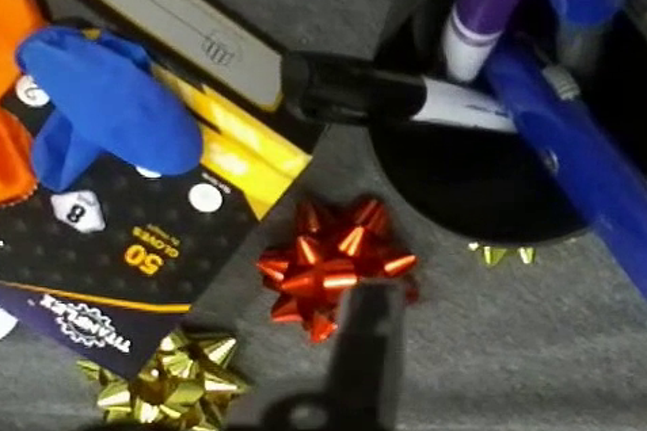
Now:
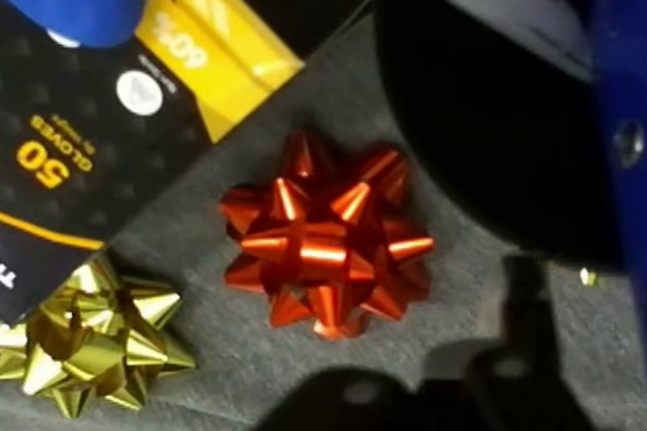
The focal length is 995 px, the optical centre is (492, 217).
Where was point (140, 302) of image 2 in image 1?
[207, 350]
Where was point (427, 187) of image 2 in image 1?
[405, 219]
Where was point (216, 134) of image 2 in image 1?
[260, 214]
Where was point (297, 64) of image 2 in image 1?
[307, 158]
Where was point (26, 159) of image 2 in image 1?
[131, 258]
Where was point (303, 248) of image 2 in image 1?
[325, 281]
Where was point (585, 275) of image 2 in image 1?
[524, 256]
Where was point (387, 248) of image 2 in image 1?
[383, 269]
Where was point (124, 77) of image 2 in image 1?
[194, 190]
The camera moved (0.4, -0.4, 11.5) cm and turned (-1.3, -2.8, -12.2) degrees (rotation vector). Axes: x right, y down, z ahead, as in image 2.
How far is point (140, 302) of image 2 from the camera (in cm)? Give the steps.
Same point in image 1: (207, 350)
Lens distortion: small
Corrected for the turn = (207, 350) rotated by (1.3, 2.8, 12.2) degrees = (240, 269)
Disparity in x = 240 - 140 = 100 px
Pixels from centre = 240 - 492 = -252 px
Depth = (focal length * move right - pixels from centre * move ahead) / disparity = (995 * 0.4 - (-252) * 11.5) / 100 = (398 - (-2898)) / 100 = 3296 / 100 = 33.0 cm
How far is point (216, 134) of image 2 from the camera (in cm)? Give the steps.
Same point in image 1: (260, 214)
Lens distortion: small
Corrected for the turn = (260, 214) rotated by (1.3, 2.8, 12.2) degrees = (318, 148)
Disparity in x = 318 - 216 = 102 px
Pixels from centre = 318 - 492 = -174 px
Depth = (focal length * move right - pixels from centre * move ahead) / disparity = (995 * 0.4 - (-174) * 11.5) / 102 = (398 - (-2001)) / 102 = 2399 / 102 = 23.5 cm
